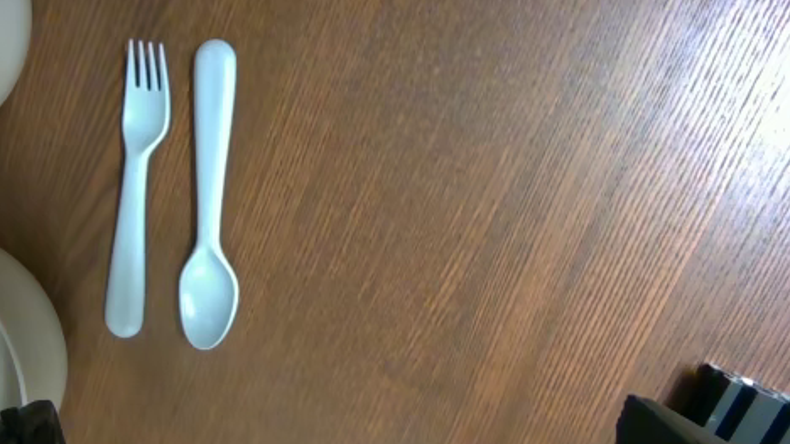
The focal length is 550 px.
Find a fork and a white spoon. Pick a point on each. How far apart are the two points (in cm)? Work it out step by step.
Fork: at (146, 120), depth ~ 28.8 cm
White spoon: at (208, 281), depth ~ 29.5 cm
Offset across the image ~ 9.1 cm
Depth offset = 29.5 - 28.8 = 0.7 cm
Total distance = sqrt(offset across the image**2 + depth offset**2) = sqrt(9.1**2 + 0.7**2) = 9.1 cm
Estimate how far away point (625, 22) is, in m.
0.256
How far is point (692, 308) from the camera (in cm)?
27.2
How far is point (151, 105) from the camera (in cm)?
28.7
